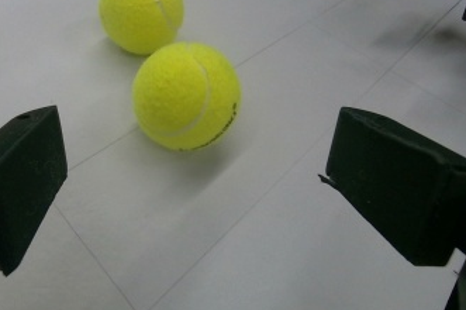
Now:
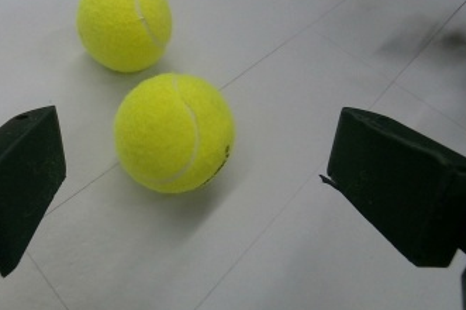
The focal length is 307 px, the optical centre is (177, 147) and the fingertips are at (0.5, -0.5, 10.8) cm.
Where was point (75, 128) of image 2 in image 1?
[94, 100]
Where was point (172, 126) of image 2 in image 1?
[185, 79]
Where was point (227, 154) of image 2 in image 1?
[234, 111]
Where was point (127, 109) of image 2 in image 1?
[145, 69]
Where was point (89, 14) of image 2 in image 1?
out of view
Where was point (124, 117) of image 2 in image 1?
[143, 76]
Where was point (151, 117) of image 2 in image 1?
[167, 73]
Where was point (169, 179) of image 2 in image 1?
[182, 130]
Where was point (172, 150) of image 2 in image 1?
[185, 100]
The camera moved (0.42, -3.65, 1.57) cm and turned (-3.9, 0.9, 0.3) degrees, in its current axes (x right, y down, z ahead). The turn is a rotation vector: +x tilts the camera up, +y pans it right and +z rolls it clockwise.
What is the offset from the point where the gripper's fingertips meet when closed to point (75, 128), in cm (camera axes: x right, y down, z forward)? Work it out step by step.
Match in image 1: (94, 100)
Lens distortion: small
Without the rotation = (94, 100) rotated by (3.9, -0.9, -0.3) degrees = (87, 79)
Disparity in y = 79 − 128 = -49 px
Pixels from centre = 79 − 147 = -68 px
Depth = (focal length × move down − pixels from centre × move ahead) ÷ disparity = (307 × (-3.65) − (-68) × 1.57) ÷ (-49) = (-1120.55 − (-106.76)) ÷ (-49) = -1013.79 ÷ (-49) = 20.7 cm
Right of the camera = (x − centre x) × depth ÷ focal length = (75 − 177) × 20.7 ÷ 307 = -6.9 cm
Down from the camera = (y − centre y) × depth ÷ focal length = (128 − 147) × 20.7 ÷ 307 = -1.3 cm
From the fingertips = (right, down, depth) − fingertips = (-6.9, -1.3, 20.7) − (0.5, -0.5, 10.8) = (-7.4, -0.8, 9.9) cm
Between the fingers? no
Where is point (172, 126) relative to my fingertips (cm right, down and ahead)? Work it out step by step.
Match in image 1: (185, 79)
Lens distortion: small
Without the rotation = (185, 79) rotated by (3.9, -0.9, -0.3) degrees = (180, 57)
Disparity in y = 57 − 126 = -69 px
Pixels from centre = 57 − 147 = -90 px
Depth = (focal length × move down − pixels from centre × move ahead) ÷ disparity = (307 × (-3.65) − (-90) × 1.57) ÷ (-69) = (-1120.55 − (-141.3)) ÷ (-69) = -979.25 ÷ (-69) = 14.2 cm
Right of the camera = (x − centre x) × depth ÷ focal length = (172 − 177) × 14.2 ÷ 307 = -0.2 cm
Down from the camera = (y − centre y) × depth ÷ focal length = (126 − 147) × 14.2 ÷ 307 = -1.0 cm
From the fingertips = (right, down, depth) − fingertips = (-0.2, -1.0, 14.2) − (0.5, -0.5, 10.8) = (-0.7, -0.5, 3.4) cm
Between the fingers? no
